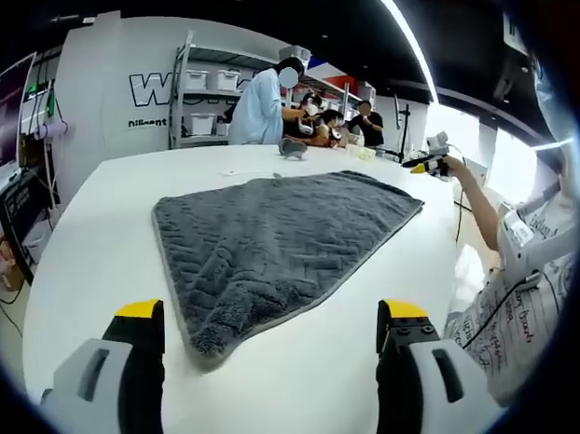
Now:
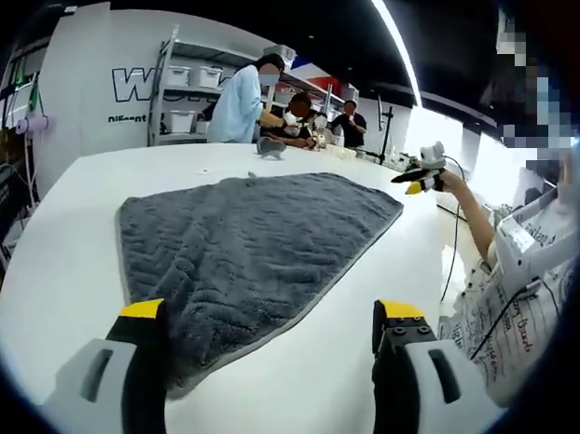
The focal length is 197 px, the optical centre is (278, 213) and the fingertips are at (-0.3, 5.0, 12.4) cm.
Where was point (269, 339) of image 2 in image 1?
[296, 314]
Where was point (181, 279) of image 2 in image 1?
[222, 266]
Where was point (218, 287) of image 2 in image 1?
[255, 269]
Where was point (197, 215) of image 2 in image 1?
[230, 213]
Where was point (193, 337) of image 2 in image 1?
[235, 308]
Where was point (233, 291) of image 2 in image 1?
[268, 273]
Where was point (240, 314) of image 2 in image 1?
[274, 290]
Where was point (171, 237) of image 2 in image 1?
[207, 232]
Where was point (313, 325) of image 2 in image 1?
[334, 307]
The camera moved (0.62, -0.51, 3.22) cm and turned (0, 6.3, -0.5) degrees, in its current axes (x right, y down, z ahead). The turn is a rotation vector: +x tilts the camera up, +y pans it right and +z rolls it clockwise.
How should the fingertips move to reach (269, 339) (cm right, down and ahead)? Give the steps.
Same point in image 1: (296, 314)
Lens distortion: too large to triangulate
Depth by eye ~ 13.3 cm
Right of the camera ~ -0.6 cm
Down from the camera ~ 10.0 cm
From the fingertips = (right, down, depth) - fingertips = (-0.6, 10.0, 13.3) - (-0.3, 5.0, 12.4) = (-0.3, 5.0, 0.9) cm
If I closed now, would that point be between the fingertips? no
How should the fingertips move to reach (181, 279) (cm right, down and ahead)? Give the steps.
Same point in image 1: (222, 266)
Lens distortion: too large to triangulate
Depth by eye ~ 15.3 cm
Right of the camera ~ -8.6 cm
Down from the camera ~ 5.9 cm
From the fingertips = (right, down, depth) - fingertips = (-8.6, 5.9, 15.3) - (-0.3, 5.0, 12.4) = (-8.3, 0.9, 2.9) cm
If I closed now, would that point be between the fingertips? no
